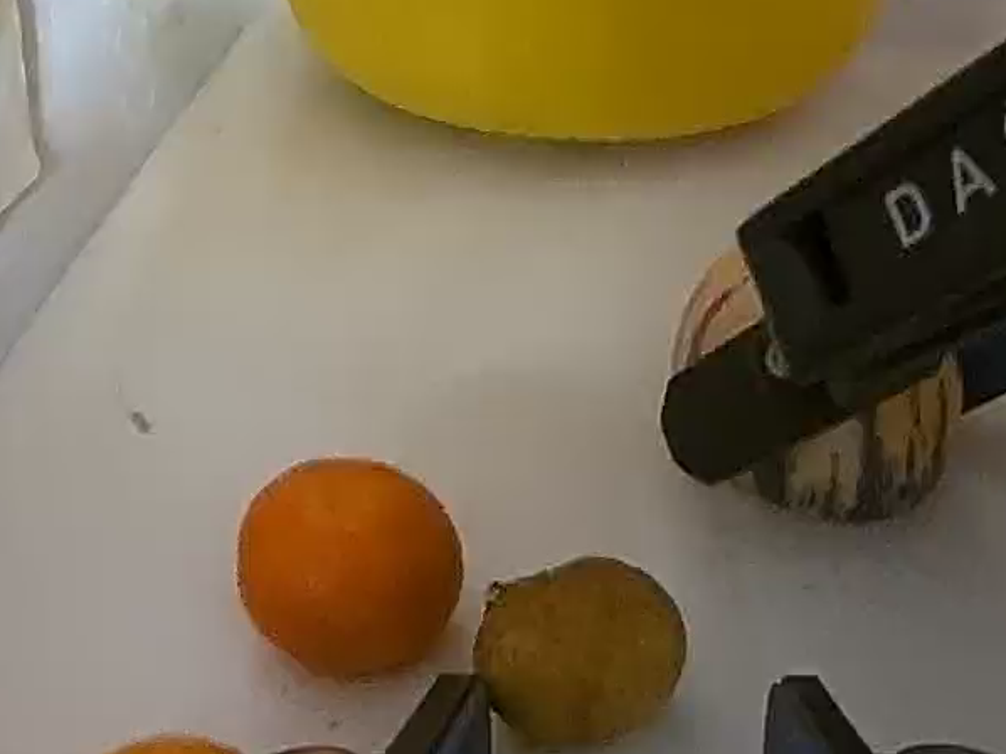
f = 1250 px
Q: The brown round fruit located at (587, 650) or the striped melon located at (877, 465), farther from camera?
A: The striped melon.
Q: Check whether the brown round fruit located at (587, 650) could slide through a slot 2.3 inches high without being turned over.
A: Yes.
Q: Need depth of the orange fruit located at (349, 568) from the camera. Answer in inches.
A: 6.6 inches.
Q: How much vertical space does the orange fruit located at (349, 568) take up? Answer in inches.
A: 1.0 inches.
